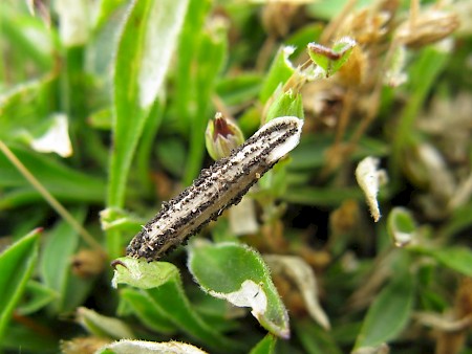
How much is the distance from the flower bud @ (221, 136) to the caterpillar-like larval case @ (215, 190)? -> about 0.4 centimeters
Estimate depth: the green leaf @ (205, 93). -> about 6.5 centimeters
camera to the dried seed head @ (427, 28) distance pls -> about 6.2 centimeters
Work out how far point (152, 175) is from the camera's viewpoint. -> about 6.8 centimeters
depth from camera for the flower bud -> about 5.2 centimeters
